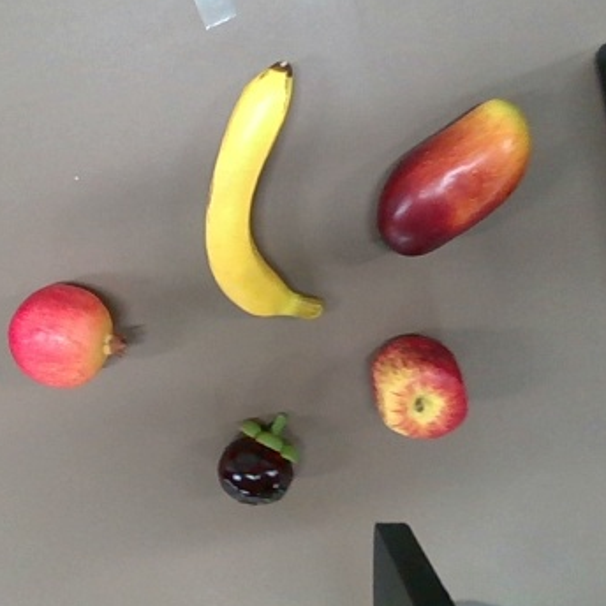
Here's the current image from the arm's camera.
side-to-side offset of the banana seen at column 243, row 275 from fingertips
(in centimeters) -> right: 2.7cm
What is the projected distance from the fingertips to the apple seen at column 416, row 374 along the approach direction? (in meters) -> 0.318m
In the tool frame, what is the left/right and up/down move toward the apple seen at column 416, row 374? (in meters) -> right: 0.149m, down: 0.030m
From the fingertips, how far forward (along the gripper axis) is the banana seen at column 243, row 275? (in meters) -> 0.343m
